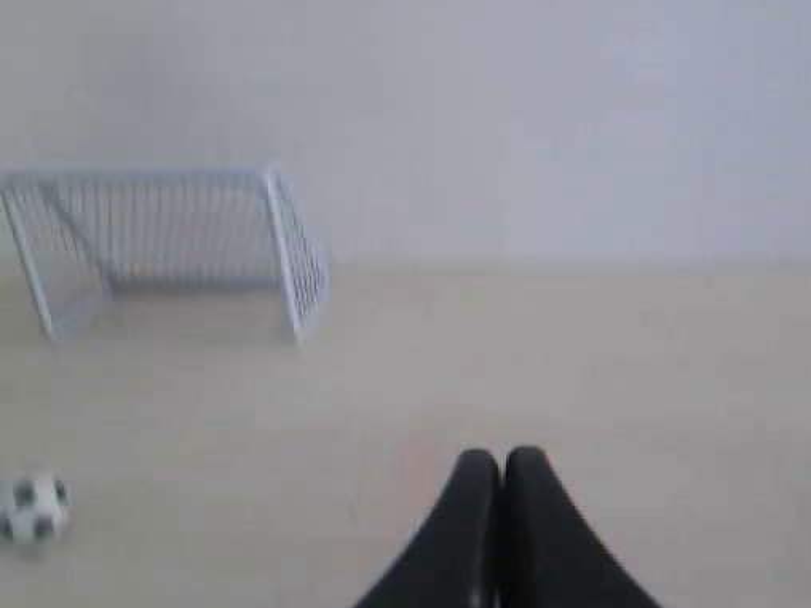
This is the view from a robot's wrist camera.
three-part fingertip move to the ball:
Left 253mm, down 186mm, forward 262mm
